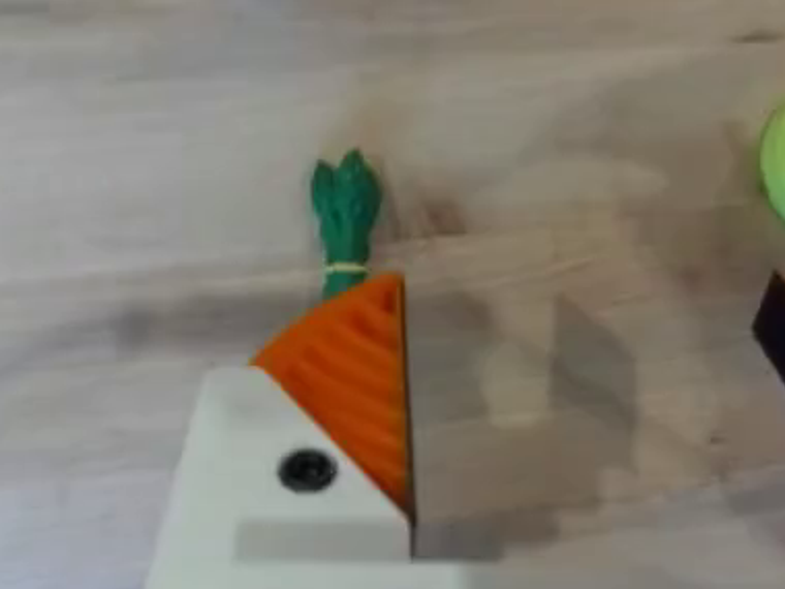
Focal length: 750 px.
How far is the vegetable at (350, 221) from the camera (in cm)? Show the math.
Physical span ≈ 3.1 cm
Edges: (316, 226), (379, 217)
Span in the image = sqrt((379 - 316)^2 + (226 - 217)^2) = 64 px
Depth = focal length * physical span / span in the image = 750 * 3.1 / 64 = 36.3 cm
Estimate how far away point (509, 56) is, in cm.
40.8
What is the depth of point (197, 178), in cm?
36.8
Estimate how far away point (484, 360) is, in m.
0.372
